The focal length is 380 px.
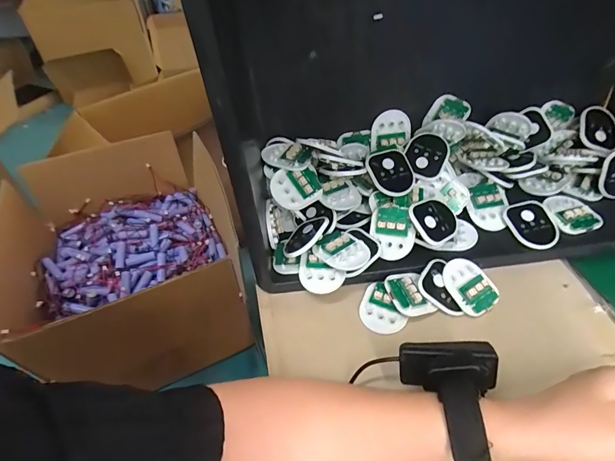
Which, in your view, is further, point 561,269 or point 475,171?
point 475,171

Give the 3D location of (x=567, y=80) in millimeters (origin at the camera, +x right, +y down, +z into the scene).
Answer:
(316, -182, 463)

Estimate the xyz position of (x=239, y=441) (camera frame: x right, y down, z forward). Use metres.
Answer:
(-0.048, 0.150, 0.270)

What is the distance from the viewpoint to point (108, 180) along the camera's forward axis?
74.0cm

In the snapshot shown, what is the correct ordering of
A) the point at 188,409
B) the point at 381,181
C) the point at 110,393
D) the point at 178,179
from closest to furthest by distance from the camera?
1. the point at 110,393
2. the point at 188,409
3. the point at 381,181
4. the point at 178,179

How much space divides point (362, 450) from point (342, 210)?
248 millimetres

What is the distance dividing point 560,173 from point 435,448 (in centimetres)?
39.6

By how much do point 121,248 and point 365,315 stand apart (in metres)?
0.476

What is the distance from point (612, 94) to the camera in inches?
18.83

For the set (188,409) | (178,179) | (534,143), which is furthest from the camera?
(178,179)

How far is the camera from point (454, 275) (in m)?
0.397

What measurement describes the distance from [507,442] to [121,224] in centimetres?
67.7

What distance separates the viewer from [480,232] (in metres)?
0.438

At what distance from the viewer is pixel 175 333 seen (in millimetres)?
518

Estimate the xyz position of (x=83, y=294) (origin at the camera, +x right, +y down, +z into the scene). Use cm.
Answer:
(-34.3, 9.9, 58.5)

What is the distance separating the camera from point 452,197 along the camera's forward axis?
0.443 metres

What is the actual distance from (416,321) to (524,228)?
0.169m

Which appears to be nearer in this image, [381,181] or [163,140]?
[381,181]

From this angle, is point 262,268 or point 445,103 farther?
point 445,103

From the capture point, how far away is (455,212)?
1.464 ft

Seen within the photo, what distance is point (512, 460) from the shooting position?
235mm

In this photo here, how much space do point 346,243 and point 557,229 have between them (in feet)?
0.773

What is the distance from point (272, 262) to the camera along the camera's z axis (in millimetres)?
426
